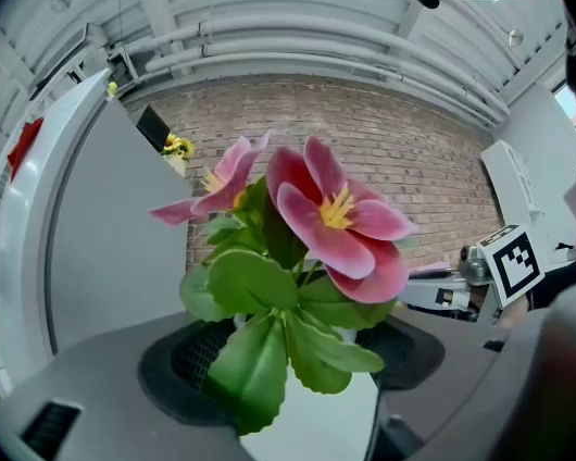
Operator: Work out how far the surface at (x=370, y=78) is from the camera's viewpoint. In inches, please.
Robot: ~39.8 in
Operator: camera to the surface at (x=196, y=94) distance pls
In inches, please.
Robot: ~36.0 in
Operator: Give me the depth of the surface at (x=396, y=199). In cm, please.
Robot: ~76.6 cm
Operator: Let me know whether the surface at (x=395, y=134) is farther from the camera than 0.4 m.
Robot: yep
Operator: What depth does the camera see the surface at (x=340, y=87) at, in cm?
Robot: ~96.8 cm
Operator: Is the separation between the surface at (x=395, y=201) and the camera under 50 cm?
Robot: nope
